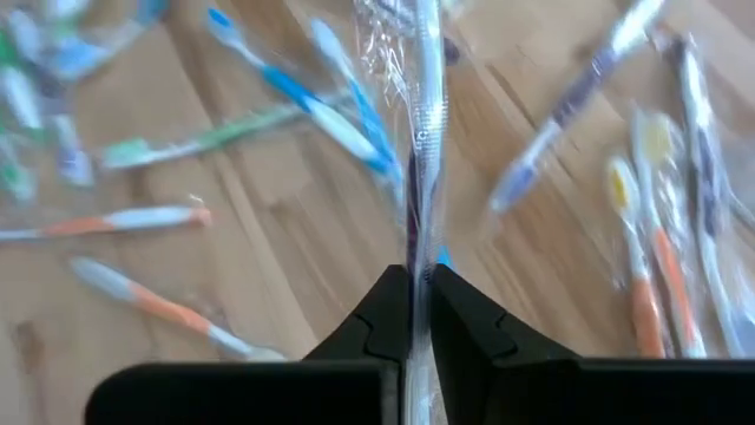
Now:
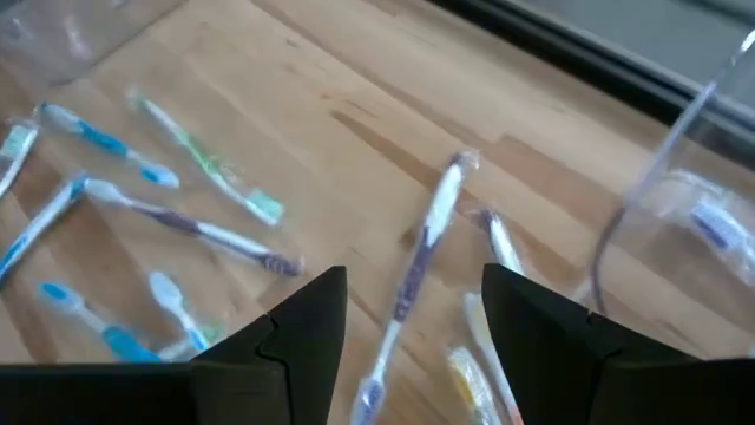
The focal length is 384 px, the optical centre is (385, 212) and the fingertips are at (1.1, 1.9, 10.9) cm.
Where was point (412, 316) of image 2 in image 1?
[571, 127]
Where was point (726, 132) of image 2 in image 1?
out of view
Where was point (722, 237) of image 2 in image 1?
out of view
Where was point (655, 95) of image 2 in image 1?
out of view
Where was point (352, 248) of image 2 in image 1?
[519, 47]
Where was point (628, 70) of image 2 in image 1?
out of view
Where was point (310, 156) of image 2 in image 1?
out of view
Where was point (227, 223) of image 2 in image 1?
out of view
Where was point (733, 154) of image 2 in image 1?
out of view
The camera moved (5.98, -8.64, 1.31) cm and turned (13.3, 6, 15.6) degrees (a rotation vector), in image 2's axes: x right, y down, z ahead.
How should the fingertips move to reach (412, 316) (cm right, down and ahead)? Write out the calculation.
Match in image 1: (571, 127)
Lens distortion: small
With the camera's turn undone = (571, 127) rotated by (-13.3, -6, -15.6) degrees = (503, 180)
Parallax in y = 180 - 316 = -136 px
Pixels from centre = 180 - 212 = -32 px
Depth = (focal length · move down - pixels from centre · move ahead) / parallax = (384 · (-8.64) - (-32) · 1.31) / (-136) = (-3317.76 - (-41.92)) / (-136) = -3275.84 / (-136) = 24.1 cm
Right of the camera = (x - centre x) · depth / focal length = (412 - 385) · 24.1 / 384 = 1.7 cm
Down from the camera = (y - centre y) · depth / focal length = (316 - 212) · 24.1 / 384 = 6.5 cm
From the fingertips = (right, down, depth) - fingertips = (1.7, 6.5, 24.1) - (1.1, 1.9, 10.9) = (0.6, 4.6, 13.2) cm
Between the fingers? no
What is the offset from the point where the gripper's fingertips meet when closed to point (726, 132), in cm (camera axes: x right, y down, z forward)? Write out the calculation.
Match in image 1: out of view, so can't triangulate
Depth ≈ 24.5 cm
Right of the camera ≈ 22.0 cm
Down from the camera ≈ -5.1 cm
From the fingertips = (right, down, depth) - fingertips = (22.0, -5.1, 24.5) - (1.1, 1.9, 10.9) = (20.9, -7.0, 13.6) cm
Between the fingers? no
